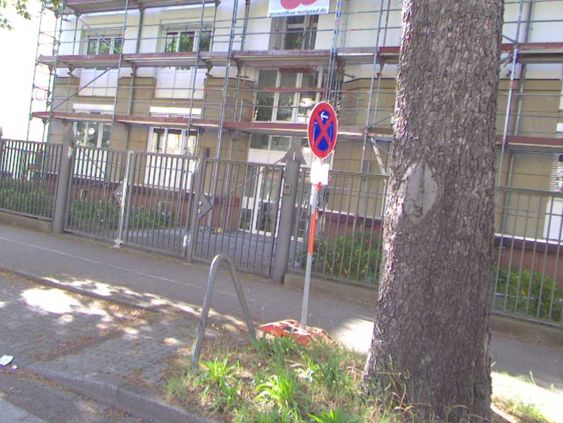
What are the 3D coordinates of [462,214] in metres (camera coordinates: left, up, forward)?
(-1.15, -0.01, 3.35)

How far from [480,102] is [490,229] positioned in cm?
79

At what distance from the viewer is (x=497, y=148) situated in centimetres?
339

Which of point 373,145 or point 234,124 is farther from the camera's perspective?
point 234,124

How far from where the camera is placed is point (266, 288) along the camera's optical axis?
8.02 meters

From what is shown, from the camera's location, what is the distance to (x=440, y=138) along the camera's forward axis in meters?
3.35

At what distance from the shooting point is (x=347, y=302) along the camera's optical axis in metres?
7.82

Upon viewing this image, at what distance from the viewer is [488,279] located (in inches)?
134

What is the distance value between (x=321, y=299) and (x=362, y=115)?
24.8ft

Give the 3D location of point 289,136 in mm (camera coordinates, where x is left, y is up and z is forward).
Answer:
(-212, 2201, 15218)

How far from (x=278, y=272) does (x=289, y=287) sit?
31 cm

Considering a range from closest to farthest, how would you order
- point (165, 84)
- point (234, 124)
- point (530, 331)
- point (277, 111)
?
point (530, 331) < point (234, 124) < point (277, 111) < point (165, 84)

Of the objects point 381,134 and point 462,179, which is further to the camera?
point 381,134

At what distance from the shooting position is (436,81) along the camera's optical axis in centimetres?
335

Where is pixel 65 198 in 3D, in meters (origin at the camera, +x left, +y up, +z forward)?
(4.83, 0.28, 10.60)

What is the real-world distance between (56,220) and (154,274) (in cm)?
408

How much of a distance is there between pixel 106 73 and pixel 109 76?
0.24 m

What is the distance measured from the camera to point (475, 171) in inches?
131

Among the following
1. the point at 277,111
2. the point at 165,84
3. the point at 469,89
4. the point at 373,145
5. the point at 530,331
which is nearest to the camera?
the point at 469,89

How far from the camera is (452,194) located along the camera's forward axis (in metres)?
3.32

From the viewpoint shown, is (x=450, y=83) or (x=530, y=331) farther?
(x=530, y=331)

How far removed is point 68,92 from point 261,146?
805cm

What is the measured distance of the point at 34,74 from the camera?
2612cm
